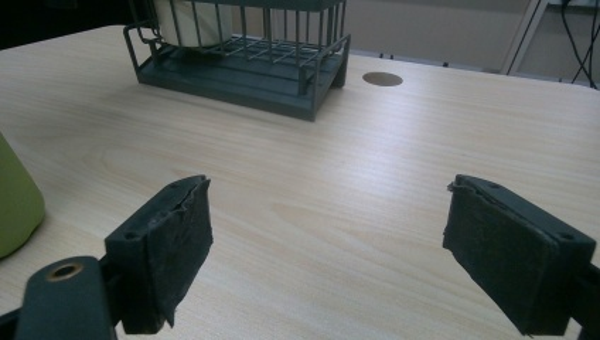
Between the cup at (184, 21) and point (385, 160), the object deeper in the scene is the cup at (184, 21).
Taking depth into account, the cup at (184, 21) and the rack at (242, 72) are 74 millimetres apart.
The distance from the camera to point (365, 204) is 203 millimetres.
